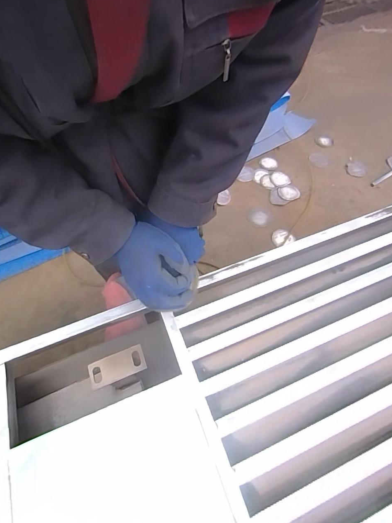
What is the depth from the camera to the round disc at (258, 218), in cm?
147.3
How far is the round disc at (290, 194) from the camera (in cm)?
155.6
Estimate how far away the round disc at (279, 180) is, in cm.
160.6
